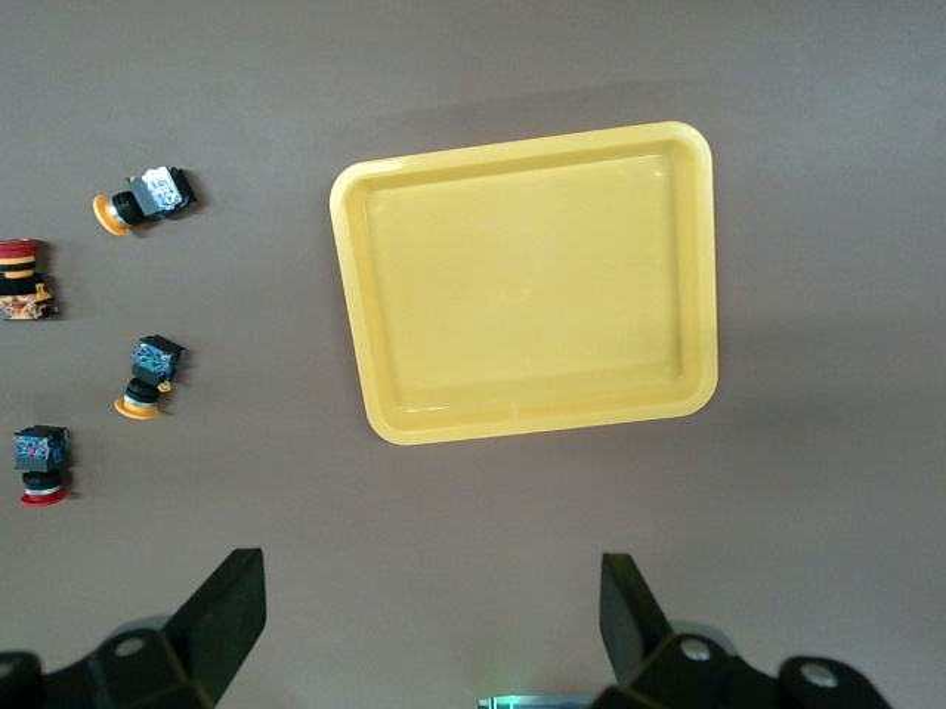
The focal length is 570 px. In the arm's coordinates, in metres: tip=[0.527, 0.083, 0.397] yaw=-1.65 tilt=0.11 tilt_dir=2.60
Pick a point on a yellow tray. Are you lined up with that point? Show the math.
Yellow tray: at (534, 281)
Where the gripper would land: (481, 330)
Offset right in the image ≈ 0.051 m
Offset up in the image ≈ 0.046 m
Image right, in the arm's axes = (cos(yaw), sin(yaw)) = (cos(-1.65), sin(-1.65)) = (-0.079, -0.997)
Image up, in the arm's axes = (-sin(yaw), cos(yaw)) = (0.997, -0.079)
Move = offset right · image right + offset up · image up = 0.051 · (-0.079, -0.997) + 0.046 · (0.997, -0.079) = (0.042, -0.054) m
New position = tip + move = (0.527, 0.083) + (0.042, -0.054) = (0.569, 0.029) m
Distance to move = √(0.042² + (-0.054)²) = 0.068 m
Lined up (within 0.02 m)? 0.068 ≥ 0.02, so no
